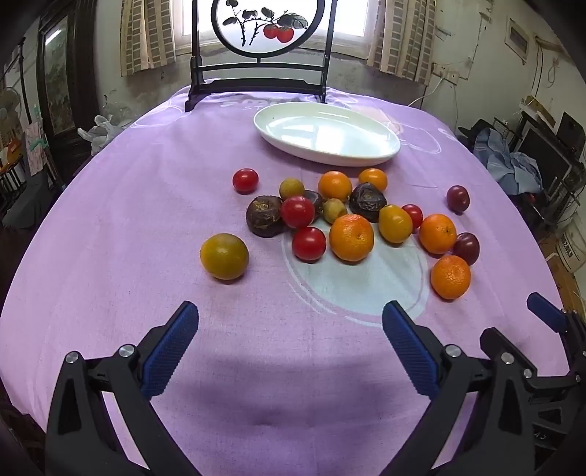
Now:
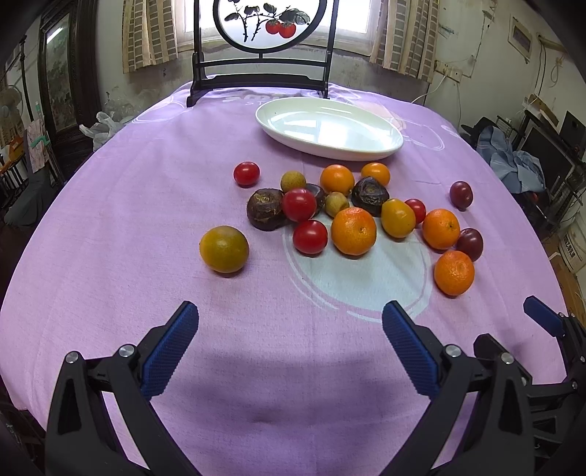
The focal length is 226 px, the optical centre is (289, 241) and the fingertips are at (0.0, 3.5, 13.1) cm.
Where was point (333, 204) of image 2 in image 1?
[331, 210]
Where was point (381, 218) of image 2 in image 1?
[378, 224]
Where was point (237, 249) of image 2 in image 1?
[237, 256]
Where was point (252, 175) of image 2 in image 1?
[251, 181]
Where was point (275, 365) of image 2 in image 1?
[275, 369]
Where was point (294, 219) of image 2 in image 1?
[292, 226]
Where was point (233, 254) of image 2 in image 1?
[233, 261]
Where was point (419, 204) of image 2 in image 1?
[416, 209]
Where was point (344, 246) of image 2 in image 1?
[342, 253]
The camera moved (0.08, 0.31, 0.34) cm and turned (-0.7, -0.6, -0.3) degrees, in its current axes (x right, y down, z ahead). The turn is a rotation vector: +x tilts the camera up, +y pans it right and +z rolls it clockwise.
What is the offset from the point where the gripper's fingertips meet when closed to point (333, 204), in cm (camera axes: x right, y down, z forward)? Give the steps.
Same point in image 1: (331, 210)
Lens distortion: small
Corrected for the turn = (331, 210) rotated by (0.7, 0.6, 0.3) degrees = (334, 207)
Parallax in y = 207 - 204 = 3 px, too small to triangulate
Depth ≈ 22.0 cm
Right of the camera = (x - centre x) × depth / focal length = (333 - 289) × 22.0 / 226 = 4.3 cm
Down from the camera = (y - centre y) × depth / focal length = (204 - 241) × 22.0 / 226 = -3.6 cm
Offset = (right, down, depth) - fingertips = (4.3, -3.6, 22.0) - (0.0, 3.5, 13.1) = (4.3, -7.1, 8.9) cm
Would the fingertips close on that exact spot? no
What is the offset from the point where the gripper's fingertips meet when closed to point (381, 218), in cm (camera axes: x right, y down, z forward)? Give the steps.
Same point in image 1: (378, 224)
Lens distortion: small
Corrected for the turn = (378, 224) rotated by (0.7, 0.6, 0.3) degrees = (381, 222)
Parallax in y = 222 - 218 = 4 px, too small to triangulate
Depth ≈ 22.4 cm
Right of the camera ≈ 9.7 cm
Down from the camera ≈ -2.4 cm
Offset = (right, down, depth) - fingertips = (9.7, -2.4, 22.4) - (0.0, 3.5, 13.1) = (9.7, -5.9, 9.3) cm
Would the fingertips close on that exact spot? no
